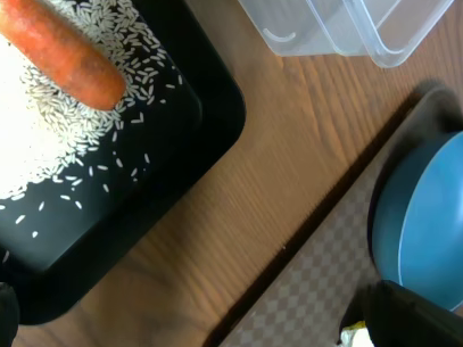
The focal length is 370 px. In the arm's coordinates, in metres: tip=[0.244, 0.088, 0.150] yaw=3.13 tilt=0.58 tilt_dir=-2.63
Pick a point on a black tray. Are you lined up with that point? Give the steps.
Black tray: pixel (59, 262)
Going straight down, the gripper lands at: (67, 184)
Gap right in the picture: about -0.007 m
Gap up in the picture: about -0.049 m
Picture right, in the arm's axes = (cos(yaw), sin(yaw)) = (cos(3.13), sin(3.13)) = (-1.000, 0.012)
Picture up, in the arm's axes = (-sin(yaw), cos(yaw)) = (-0.012, -1.000)
Move = gap right * picture right + gap up * picture up = -0.007 * (-1.000, 0.012) + (-0.049) * (-0.012, -1.000) = (0.008, 0.049) m
New position = tip + move = (0.244, 0.088) + (0.008, 0.049) = (0.252, 0.137) m
Length of the move = sqrt(0.008^2 + 0.049^2) = 0.050 m
Lined up (within 0.02 m)? 0.050 >= 0.02, so no
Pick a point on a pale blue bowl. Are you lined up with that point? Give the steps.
Pale blue bowl: pixel (441, 211)
Going straight down, the gripper lands at: (67, 184)
Gap right in the picture: about 0.416 m
Gap up in the picture: about -0.069 m
Picture right, in the arm's axes = (cos(yaw), sin(yaw)) = (cos(3.13), sin(3.13)) = (-1.000, 0.012)
Picture up, in the arm's axes = (-sin(yaw), cos(yaw)) = (-0.012, -1.000)
Move = gap right * picture right + gap up * picture up = 0.416 * (-1.000, 0.012) + (-0.069) * (-0.012, -1.000) = (-0.415, 0.074) m
New position = tip + move = (0.244, 0.088) + (-0.415, 0.074) = (-0.171, 0.162) m
Length of the move = sqrt((-0.415)^2 + 0.074^2) = 0.422 m
Lined up (within 0.02 m)? 0.422 >= 0.02, so no
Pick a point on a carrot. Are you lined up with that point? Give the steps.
Carrot: pixel (49, 41)
Going straight down, the gripper lands at: (67, 184)
Gap right in the picture: about -0.010 m
Gap up in the picture: about 0.081 m
Picture right, in the arm's axes = (cos(yaw), sin(yaw)) = (cos(3.13), sin(3.13)) = (-1.000, 0.012)
Picture up, in the arm's axes = (-sin(yaw), cos(yaw)) = (-0.012, -1.000)
Move = gap right * picture right + gap up * picture up = -0.010 * (-1.000, 0.012) + 0.081 * (-0.012, -1.000) = (0.009, -0.081) m
New position = tip + move = (0.244, 0.088) + (0.009, -0.081) = (0.253, 0.007) m
Length of the move = sqrt(0.009^2 + (-0.081)^2) = 0.081 m
Lined up (within 0.02 m)? 0.081 >= 0.02, so no
